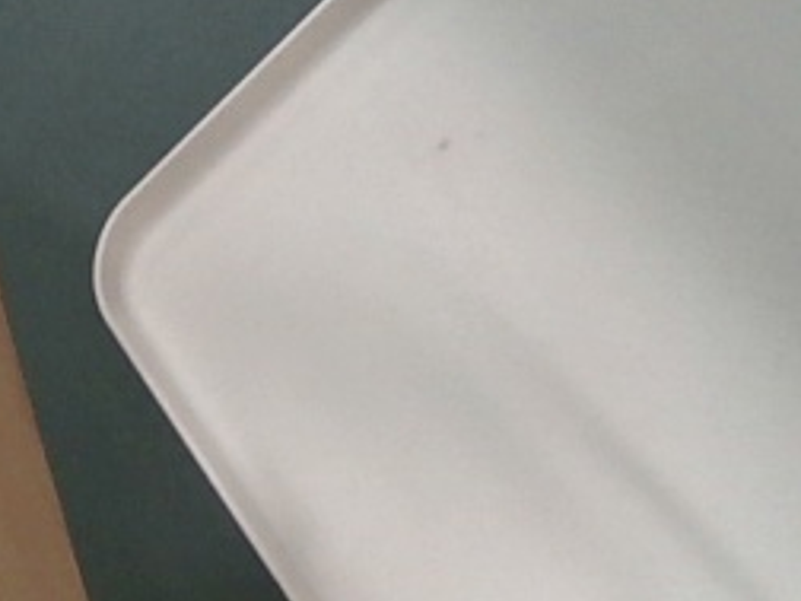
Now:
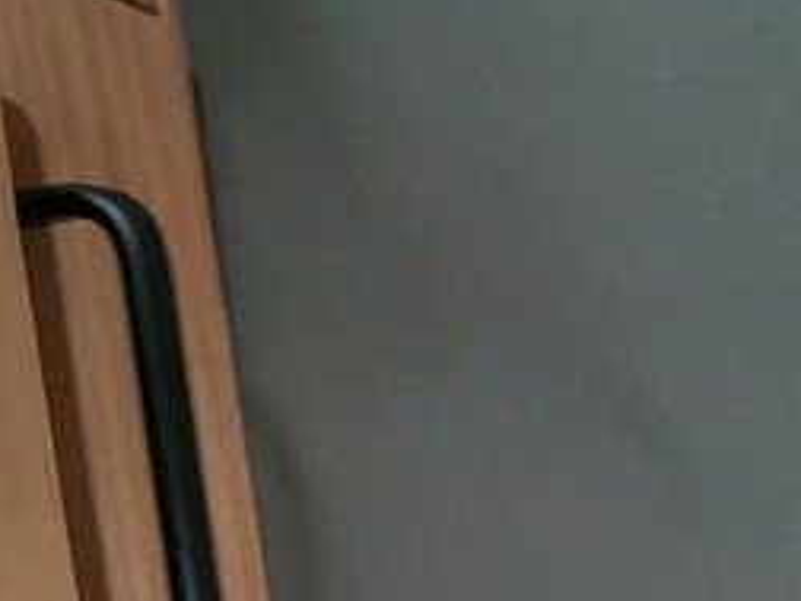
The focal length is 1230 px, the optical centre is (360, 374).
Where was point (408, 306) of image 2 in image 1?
out of view
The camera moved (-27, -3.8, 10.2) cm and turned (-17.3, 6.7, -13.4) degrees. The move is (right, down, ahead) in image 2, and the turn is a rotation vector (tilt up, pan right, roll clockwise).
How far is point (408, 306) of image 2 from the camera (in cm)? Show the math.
Same point in image 1: out of view, so can't triangulate
Depth: about 36.9 cm
